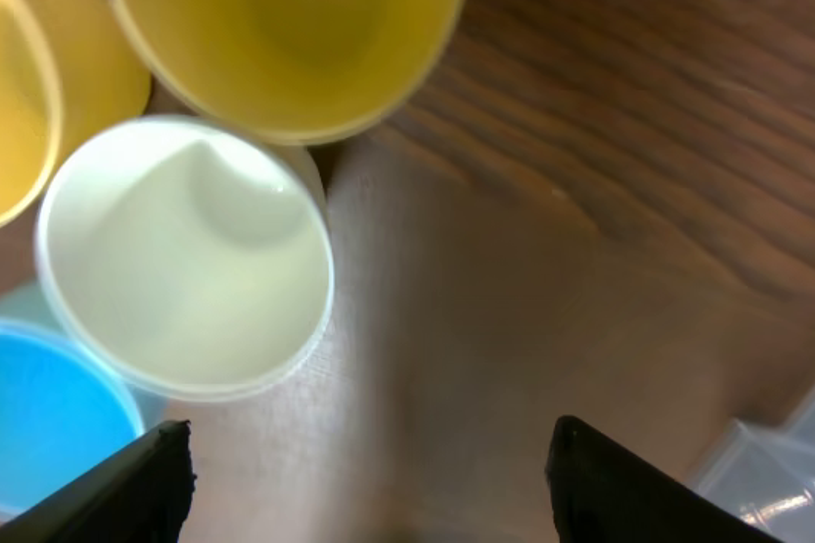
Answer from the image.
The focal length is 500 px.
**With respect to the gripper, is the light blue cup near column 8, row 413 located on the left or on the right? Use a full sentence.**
For alignment with the light blue cup near column 8, row 413, the direction of travel is left.

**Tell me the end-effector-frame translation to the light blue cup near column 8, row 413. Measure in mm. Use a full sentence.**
In the end effector's own frame, reaching the light blue cup near column 8, row 413 takes a move of 128 millimetres left, 54 millimetres down and 67 millimetres forward.

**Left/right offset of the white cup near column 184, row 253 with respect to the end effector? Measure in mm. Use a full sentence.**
Seen from the wrist camera, the white cup near column 184, row 253 is offset from the fingertips by 65 millimetres left.

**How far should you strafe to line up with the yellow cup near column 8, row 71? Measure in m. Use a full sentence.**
The lateral shift required before the jaws line up with the yellow cup near column 8, row 71 is 0.130 metres left.

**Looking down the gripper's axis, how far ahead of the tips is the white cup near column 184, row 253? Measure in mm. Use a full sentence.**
The forward distance from the fingertips along the gripper's pointing direction to the white cup near column 184, row 253 is 99 millimetres.

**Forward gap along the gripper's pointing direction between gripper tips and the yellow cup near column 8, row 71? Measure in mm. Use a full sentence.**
Looking down the gripper's axis, the fingertips are behind the yellow cup near column 8, row 71 by 125 millimetres.

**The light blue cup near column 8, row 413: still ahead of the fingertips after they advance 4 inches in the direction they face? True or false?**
false

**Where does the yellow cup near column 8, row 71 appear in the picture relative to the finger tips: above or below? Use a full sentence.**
In the picture, the yellow cup near column 8, row 71 is above the finger tips.

